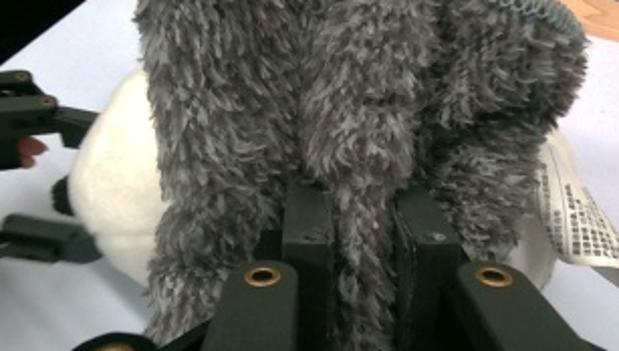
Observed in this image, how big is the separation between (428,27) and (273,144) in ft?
0.14

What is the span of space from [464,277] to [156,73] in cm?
7.2

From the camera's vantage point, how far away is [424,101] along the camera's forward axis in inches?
3.89

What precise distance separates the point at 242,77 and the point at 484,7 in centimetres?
5.5

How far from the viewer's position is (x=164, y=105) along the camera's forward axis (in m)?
0.09

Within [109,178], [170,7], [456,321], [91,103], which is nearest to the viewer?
[456,321]

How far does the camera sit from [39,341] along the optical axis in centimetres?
26.4

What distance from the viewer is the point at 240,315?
0.202 feet

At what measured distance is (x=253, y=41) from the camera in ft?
0.31

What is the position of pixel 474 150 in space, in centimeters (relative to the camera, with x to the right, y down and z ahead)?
(4.0, -0.6, 10.6)

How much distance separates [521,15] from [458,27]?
0.042ft

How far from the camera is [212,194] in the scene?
96 millimetres

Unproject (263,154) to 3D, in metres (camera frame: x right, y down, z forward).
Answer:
(-0.010, -0.005, 0.097)

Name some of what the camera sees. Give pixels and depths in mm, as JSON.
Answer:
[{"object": "grey fleece hat", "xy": [343, 91], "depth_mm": 90}]

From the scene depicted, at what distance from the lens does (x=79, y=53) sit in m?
0.42

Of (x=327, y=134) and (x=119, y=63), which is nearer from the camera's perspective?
(x=327, y=134)

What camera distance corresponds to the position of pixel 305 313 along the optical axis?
7.7 cm

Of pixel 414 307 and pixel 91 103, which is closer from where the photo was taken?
pixel 414 307
